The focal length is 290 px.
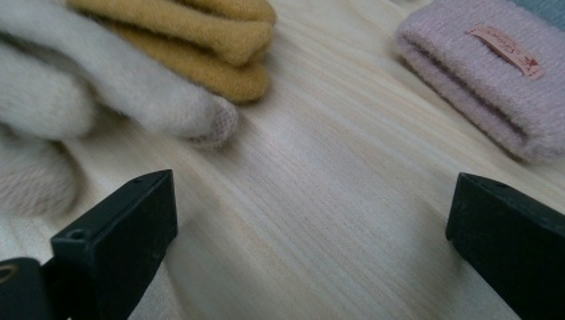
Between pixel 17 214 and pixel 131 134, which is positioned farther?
pixel 131 134

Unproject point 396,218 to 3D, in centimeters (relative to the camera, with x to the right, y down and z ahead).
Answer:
(4.0, 2.0, 10.0)

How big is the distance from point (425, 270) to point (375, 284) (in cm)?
1.7

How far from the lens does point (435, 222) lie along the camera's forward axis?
0.326 feet

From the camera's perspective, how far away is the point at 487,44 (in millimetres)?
113

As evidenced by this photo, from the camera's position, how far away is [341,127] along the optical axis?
0.117 meters

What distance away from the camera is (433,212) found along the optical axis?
101 mm

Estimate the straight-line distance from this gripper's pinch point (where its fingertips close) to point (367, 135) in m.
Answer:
0.030

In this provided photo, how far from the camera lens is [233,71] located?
11.5cm

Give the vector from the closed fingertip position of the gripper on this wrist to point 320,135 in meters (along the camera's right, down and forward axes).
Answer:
(0.006, -0.016, 0.003)

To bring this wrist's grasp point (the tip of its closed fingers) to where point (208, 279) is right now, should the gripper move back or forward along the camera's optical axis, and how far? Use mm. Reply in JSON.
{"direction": "back", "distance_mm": 21}

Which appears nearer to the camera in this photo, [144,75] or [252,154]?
[144,75]

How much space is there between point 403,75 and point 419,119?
0.024 meters

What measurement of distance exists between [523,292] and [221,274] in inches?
3.05

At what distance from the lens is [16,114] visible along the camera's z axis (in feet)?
0.270

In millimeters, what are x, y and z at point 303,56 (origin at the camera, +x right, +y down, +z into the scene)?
(10, -48, 135)

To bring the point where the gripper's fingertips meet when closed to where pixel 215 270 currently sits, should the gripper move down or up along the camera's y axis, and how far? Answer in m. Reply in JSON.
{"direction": "down", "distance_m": 0.029}

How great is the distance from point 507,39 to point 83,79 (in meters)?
0.154

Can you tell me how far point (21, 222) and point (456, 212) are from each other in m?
0.141

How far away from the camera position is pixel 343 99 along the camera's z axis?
0.124 metres

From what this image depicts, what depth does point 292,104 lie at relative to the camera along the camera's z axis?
122 millimetres

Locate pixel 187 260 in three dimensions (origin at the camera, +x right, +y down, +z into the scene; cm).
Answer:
(-3.1, 3.3, 9.4)

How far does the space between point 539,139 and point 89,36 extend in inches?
5.89

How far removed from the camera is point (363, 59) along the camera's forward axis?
134 mm
